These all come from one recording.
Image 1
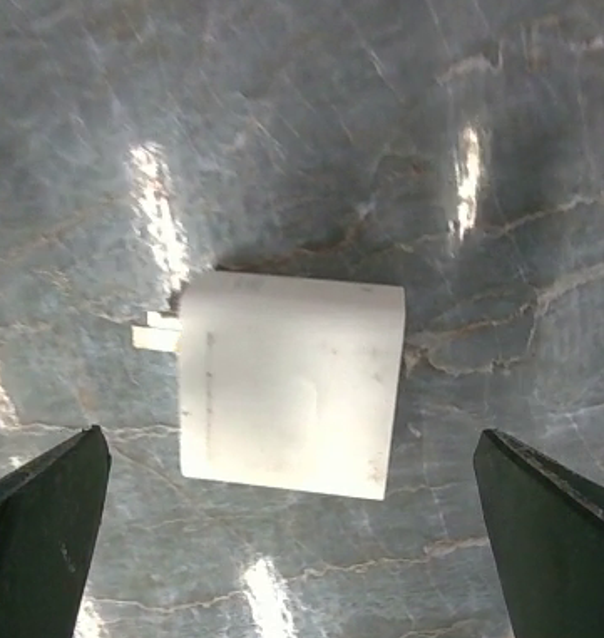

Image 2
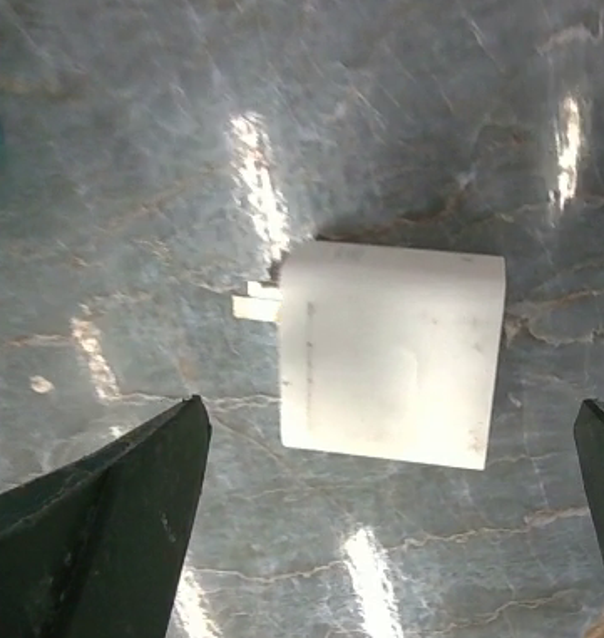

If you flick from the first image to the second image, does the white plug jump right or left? right
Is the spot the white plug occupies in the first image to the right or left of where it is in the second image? left
